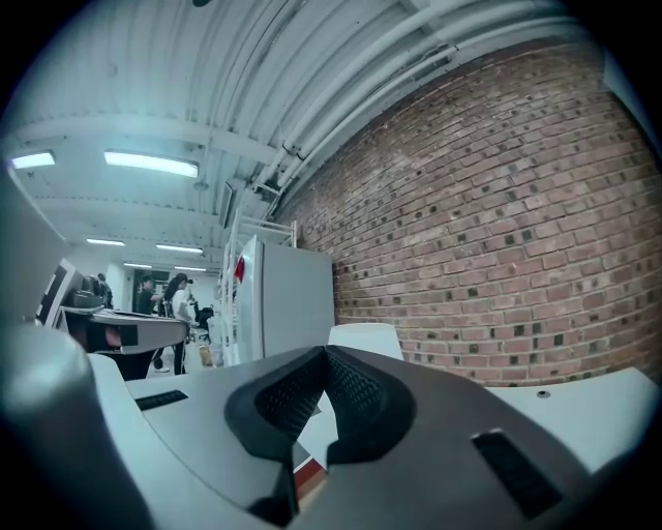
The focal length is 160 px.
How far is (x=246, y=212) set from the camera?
216.6 centimetres

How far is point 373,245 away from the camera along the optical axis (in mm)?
931

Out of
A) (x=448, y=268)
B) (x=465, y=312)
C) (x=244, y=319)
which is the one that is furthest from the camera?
(x=244, y=319)

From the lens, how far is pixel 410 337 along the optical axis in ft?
2.309

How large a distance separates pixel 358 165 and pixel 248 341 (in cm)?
139.1

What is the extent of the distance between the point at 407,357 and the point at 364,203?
963 mm

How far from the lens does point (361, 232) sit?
3.323 feet

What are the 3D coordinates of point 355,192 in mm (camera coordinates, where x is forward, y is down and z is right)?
(1079, -562, 184)

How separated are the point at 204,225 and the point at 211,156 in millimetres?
1836

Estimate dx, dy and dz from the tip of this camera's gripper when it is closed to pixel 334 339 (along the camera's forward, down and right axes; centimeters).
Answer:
(22.2, 10.1, 1.7)

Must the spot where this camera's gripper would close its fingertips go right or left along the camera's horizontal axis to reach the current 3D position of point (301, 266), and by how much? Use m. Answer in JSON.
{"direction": "left", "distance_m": 0.165}

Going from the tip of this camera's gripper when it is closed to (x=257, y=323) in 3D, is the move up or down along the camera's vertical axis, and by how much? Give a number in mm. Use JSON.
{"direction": "down", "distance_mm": 212}

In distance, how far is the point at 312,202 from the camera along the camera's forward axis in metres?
1.511

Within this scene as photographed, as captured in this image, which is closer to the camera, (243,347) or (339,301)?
(243,347)

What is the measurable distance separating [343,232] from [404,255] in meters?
0.504

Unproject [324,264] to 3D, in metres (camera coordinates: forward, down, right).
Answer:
(1.058, -0.028, -0.040)

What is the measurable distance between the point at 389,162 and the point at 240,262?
1.144 m

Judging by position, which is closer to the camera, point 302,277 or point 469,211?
point 469,211

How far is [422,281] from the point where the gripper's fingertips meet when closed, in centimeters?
74.2

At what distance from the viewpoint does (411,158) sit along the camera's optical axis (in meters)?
0.757

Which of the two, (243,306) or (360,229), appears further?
(360,229)

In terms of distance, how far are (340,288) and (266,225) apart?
3.236 ft

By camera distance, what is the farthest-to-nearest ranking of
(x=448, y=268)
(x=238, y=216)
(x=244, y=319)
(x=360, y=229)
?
(x=238, y=216)
(x=360, y=229)
(x=244, y=319)
(x=448, y=268)

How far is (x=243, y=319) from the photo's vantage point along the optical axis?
839mm

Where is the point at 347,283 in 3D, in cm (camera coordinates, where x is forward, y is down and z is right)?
(106.7, 9.9, 11.5)

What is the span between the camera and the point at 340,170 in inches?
48.35

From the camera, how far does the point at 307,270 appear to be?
0.958 metres
